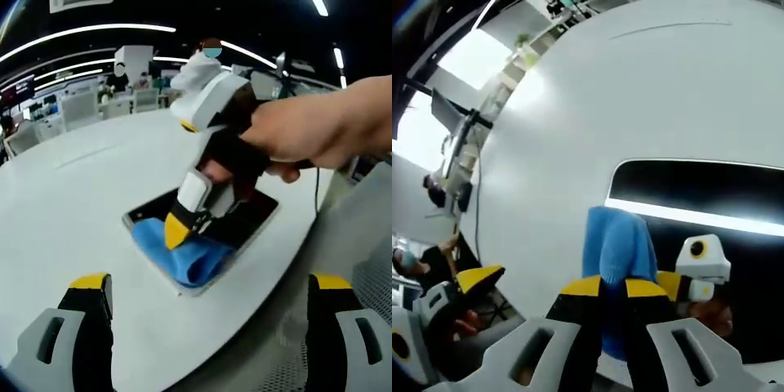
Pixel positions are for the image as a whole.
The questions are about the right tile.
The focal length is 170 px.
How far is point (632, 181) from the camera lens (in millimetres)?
148

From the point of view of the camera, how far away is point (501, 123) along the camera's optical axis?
19.05 inches

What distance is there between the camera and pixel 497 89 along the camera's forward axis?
3469mm

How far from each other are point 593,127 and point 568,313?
0.649ft

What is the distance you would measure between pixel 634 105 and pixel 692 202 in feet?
0.437

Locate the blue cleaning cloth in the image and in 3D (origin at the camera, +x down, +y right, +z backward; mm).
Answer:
(616, 245), at (34, 19, -112)

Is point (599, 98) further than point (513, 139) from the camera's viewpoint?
No

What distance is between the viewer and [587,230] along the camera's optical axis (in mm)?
132

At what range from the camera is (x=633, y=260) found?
10.7 cm

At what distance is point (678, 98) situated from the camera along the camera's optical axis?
0.147 meters

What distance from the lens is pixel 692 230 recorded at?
0.108 m

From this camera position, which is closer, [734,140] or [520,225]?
[734,140]

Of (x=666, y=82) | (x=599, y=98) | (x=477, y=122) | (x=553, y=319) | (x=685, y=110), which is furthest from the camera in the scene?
(x=477, y=122)

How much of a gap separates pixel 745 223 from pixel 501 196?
0.351m

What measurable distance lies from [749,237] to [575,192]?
0.563 feet

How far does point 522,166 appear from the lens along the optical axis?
0.282 meters

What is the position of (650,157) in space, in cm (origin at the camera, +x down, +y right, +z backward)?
(-3.6, 5.7, -14.9)

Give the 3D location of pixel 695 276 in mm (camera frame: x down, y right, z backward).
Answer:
(59, 76, -97)
